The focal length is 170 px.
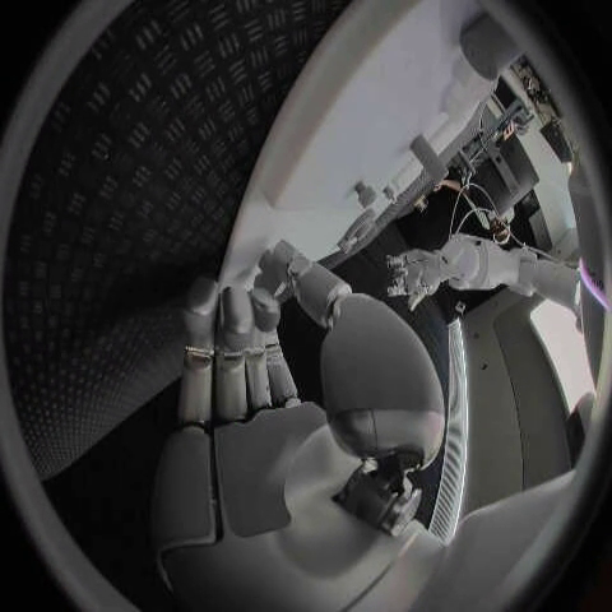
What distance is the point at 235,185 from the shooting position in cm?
7.1

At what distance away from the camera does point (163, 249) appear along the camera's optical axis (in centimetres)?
6.6

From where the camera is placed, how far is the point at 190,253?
0.08 meters

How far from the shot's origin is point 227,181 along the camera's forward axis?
67 mm

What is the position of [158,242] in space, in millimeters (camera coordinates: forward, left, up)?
(61, 66, 23)

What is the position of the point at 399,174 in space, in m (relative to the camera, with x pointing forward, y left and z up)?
(0.188, -0.137, 0.145)

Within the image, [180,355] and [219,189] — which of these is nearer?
[219,189]

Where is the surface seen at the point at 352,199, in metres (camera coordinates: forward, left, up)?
(0.130, -0.043, 0.071)

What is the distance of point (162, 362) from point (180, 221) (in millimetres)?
152

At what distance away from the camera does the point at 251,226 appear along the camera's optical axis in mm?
95

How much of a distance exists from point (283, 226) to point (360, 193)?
0.197 ft

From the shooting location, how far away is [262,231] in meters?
0.11

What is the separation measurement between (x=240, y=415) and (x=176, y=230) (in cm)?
8.1

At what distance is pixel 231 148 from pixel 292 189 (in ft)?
0.10

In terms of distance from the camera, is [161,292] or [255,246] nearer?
[161,292]

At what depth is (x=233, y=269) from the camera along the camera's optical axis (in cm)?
12.0

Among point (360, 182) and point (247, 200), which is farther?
point (360, 182)

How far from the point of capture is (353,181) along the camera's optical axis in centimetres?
10.4

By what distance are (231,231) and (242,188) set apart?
0.03m

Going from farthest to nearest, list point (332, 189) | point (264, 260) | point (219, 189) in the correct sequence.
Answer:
1. point (264, 260)
2. point (332, 189)
3. point (219, 189)

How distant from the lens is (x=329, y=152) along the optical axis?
0.06 metres

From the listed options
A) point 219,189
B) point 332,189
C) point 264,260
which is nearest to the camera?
point 219,189

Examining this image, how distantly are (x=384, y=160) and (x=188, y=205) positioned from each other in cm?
13.2
